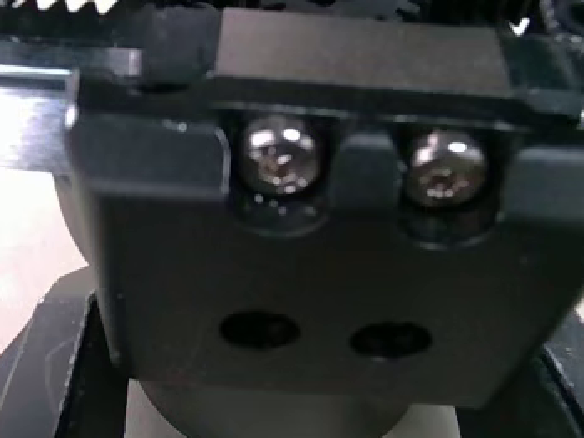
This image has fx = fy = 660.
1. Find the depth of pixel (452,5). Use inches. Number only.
2.8
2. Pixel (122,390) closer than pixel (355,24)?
No
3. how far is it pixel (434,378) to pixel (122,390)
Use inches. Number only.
1.4
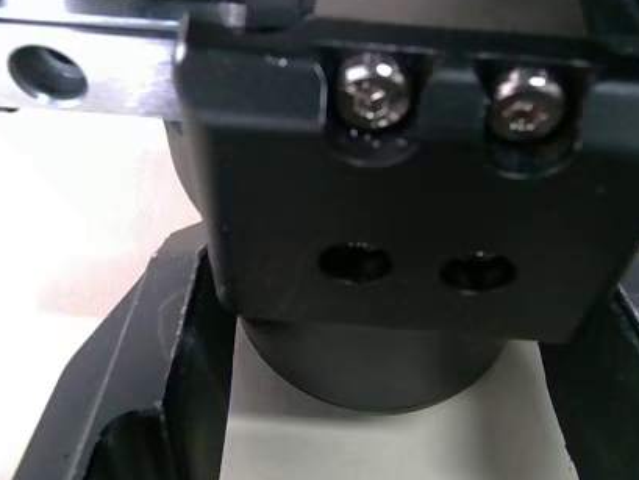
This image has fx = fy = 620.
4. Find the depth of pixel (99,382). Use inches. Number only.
2.5
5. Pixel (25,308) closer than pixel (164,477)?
No
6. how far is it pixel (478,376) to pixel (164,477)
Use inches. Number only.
1.9
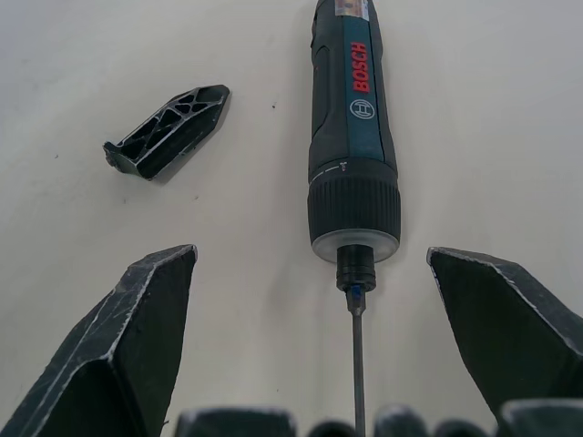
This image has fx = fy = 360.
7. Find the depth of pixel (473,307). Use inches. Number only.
3.2
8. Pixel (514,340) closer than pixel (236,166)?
Yes
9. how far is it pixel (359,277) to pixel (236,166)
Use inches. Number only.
3.3
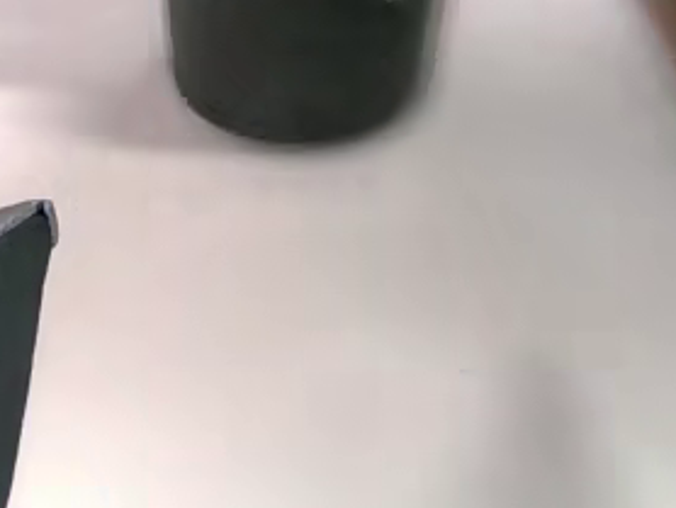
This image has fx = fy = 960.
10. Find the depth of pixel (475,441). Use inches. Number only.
4.8
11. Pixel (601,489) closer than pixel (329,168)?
Yes
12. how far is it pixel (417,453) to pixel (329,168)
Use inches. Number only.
2.0
